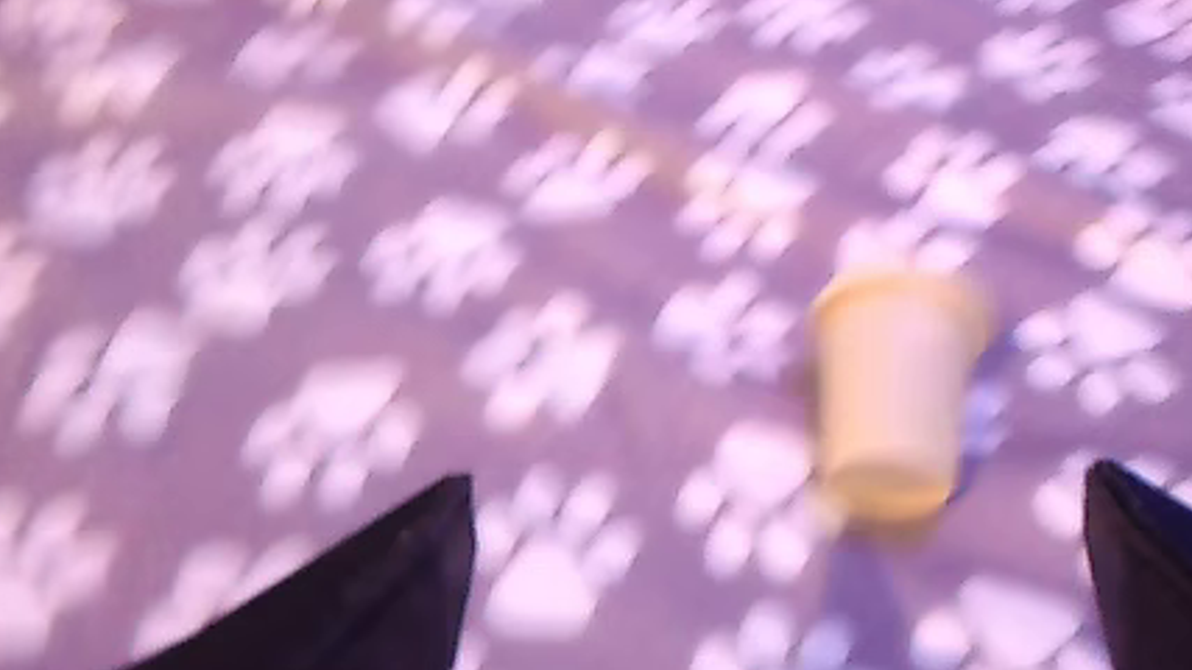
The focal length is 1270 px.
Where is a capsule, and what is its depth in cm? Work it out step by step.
Pixel: (891, 386)
Edge pixels: (903, 269), (903, 523)
Size in the image = 523 − 269 = 254 px
Physical size ≈ 4.9 cm
Depth = focal length × physical size / size in the image = 1270 × 4.9 / 254 = 24.5 cm
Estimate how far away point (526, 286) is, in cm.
29.2
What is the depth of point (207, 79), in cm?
34.3
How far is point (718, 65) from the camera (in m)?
0.36
